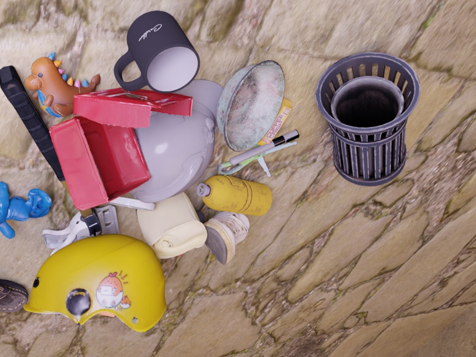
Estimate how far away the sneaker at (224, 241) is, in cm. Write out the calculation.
Edge pixels: (224, 211), (224, 264)
True size parallel to the image plane: about 10.9 cm
Apparent size = 264 - 211 = 53 px
Focal length: about 510 px
Depth = focal length * true size / apparent size = 510 * 10.9 / 53 = 104.9 cm
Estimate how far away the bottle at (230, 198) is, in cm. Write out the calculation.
Edge pixels: (196, 189), (272, 200)
True size parallel to the image plane: about 15.3 cm
Apparent size = sqrt((272 - 196)^2 + (200 - 189)^2) = 77 px
Depth = focal length * true size / apparent size = 510 * 15.3 / 77 = 101.3 cm
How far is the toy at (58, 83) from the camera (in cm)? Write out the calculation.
Edge pixels: (33, 61), (94, 90)
True size parallel to the image plane: about 9.4 cm
Apparent size = sqrt((94 - 33)^2 + (90 - 61)^2) = 68 px
Depth = focal length * true size / apparent size = 510 * 9.4 / 68 = 70.5 cm
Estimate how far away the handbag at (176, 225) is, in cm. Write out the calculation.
Edge pixels: (144, 238), (198, 217)
True size parallel to the image plane: about 11.0 cm
Apparent size = sqrt((198 - 144)^2 + (238 - 217)^2) = 58 px
Depth = focal length * true size / apparent size = 510 * 11.0 / 58 = 96.7 cm
